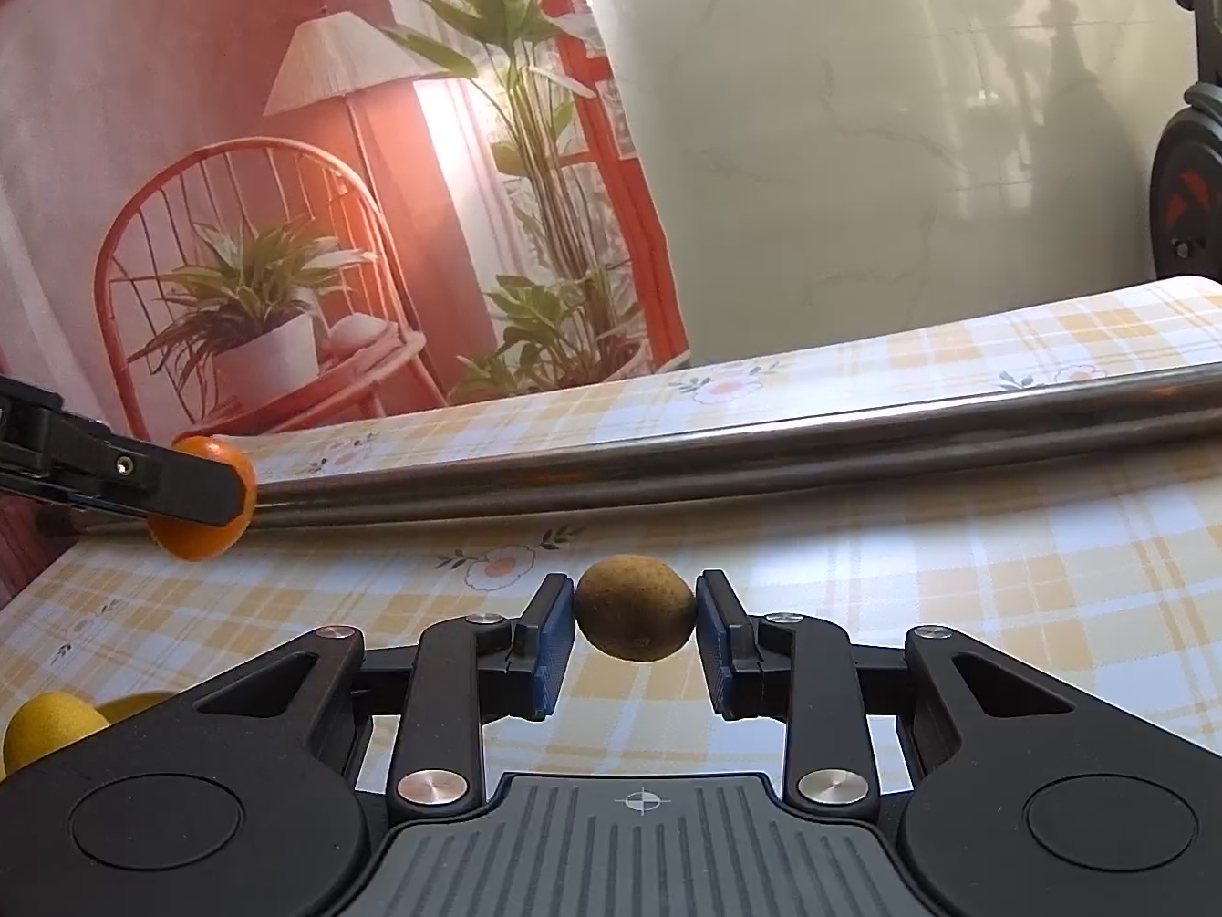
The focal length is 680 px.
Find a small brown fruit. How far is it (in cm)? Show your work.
Pixel: (632, 603)
Opposite edges: (634, 556), (634, 661)
Size in pixels = 661 − 556 = 105 px
Real size ≈ 2.2 cm
Distance = focal length × real size ÷ size in pixels = 680 × 2.2 ÷ 105 = 14.2 cm
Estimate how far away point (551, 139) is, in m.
1.003
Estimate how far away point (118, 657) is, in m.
0.279
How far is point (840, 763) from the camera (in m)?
0.061
